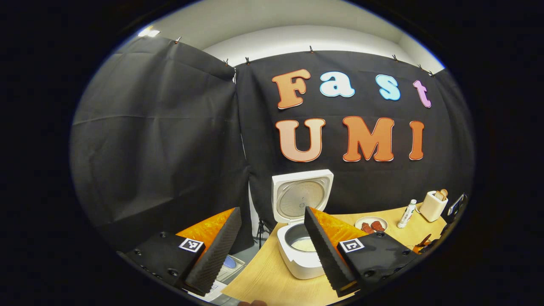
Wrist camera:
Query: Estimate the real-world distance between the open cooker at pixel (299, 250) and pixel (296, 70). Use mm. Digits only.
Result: 1192
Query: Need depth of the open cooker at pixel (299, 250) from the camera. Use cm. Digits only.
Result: 34.4
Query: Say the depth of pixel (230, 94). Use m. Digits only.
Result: 0.955
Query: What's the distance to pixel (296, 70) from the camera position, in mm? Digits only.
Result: 835
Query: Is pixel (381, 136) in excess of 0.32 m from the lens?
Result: yes
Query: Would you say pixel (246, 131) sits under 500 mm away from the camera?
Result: no
